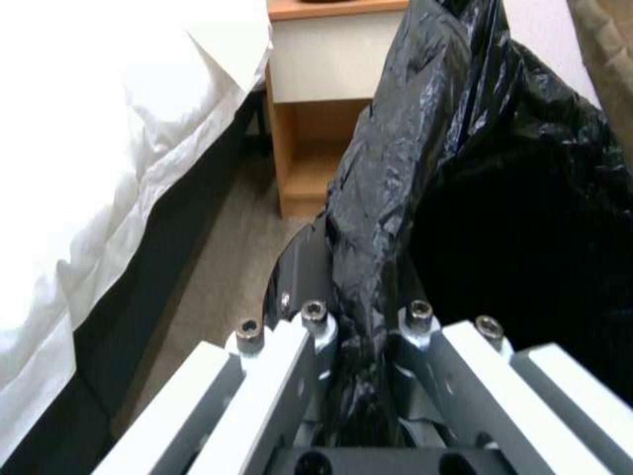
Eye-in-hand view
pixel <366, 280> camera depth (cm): 9.4
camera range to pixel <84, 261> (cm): 29.2
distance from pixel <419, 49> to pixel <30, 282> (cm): 29.1
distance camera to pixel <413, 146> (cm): 10.3
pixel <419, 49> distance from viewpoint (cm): 11.9
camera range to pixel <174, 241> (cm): 57.4
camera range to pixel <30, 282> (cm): 24.0
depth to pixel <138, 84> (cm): 40.1
